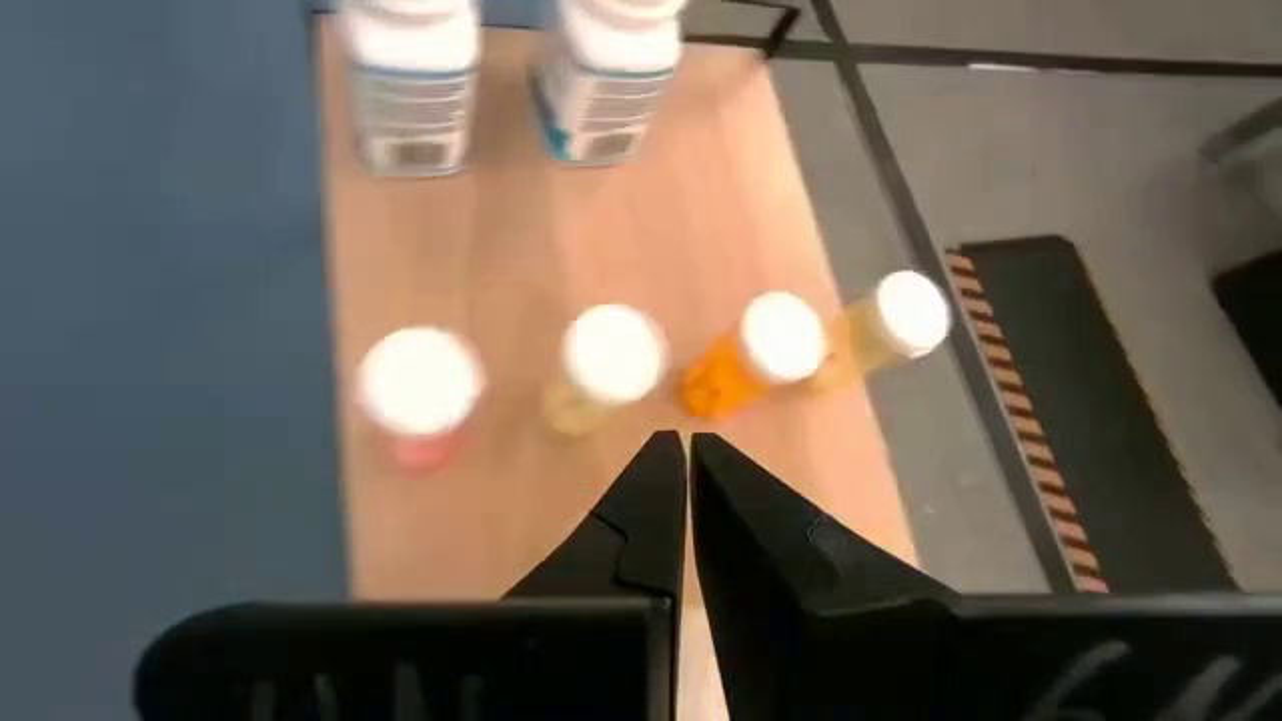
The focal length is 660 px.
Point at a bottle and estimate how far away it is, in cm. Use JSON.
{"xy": [411, 39], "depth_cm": 18.3}
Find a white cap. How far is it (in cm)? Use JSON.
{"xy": [421, 379], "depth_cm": 15.3}
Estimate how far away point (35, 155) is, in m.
0.342
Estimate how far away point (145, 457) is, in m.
0.311
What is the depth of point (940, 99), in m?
1.883
